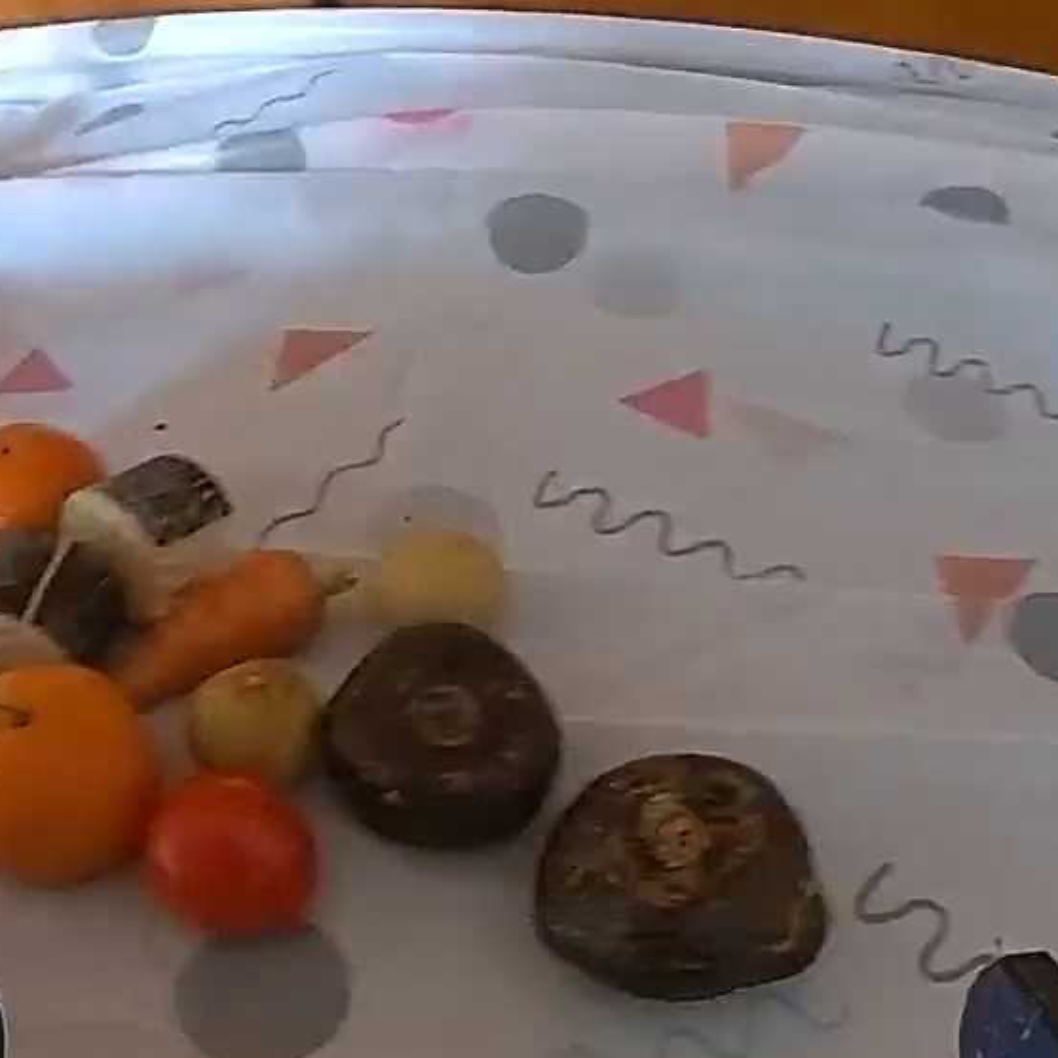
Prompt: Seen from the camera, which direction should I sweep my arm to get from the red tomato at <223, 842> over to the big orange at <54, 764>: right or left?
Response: Left.

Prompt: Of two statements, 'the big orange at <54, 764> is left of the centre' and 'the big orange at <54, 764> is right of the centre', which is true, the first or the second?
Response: The first.

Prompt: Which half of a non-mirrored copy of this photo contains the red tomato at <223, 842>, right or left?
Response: Left.

